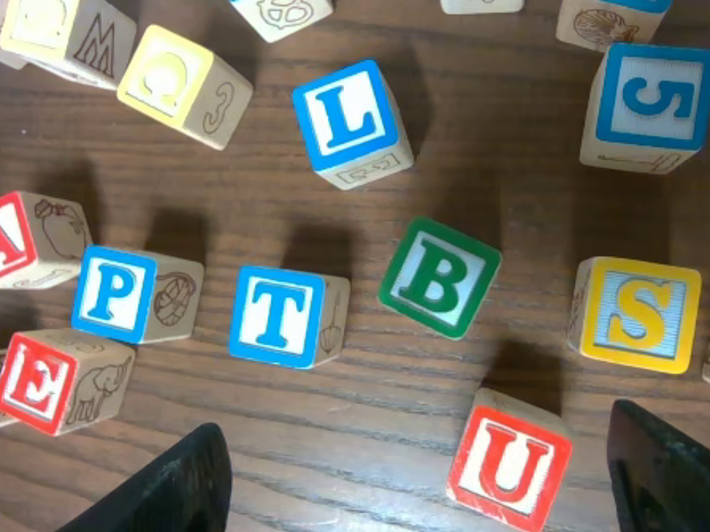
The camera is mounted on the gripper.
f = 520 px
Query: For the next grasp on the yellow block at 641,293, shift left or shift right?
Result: right
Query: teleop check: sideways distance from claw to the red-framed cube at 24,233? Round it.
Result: 14 cm left
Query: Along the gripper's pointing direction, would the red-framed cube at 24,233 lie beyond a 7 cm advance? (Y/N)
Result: Y
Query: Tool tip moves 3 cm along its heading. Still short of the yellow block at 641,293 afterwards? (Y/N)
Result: Y
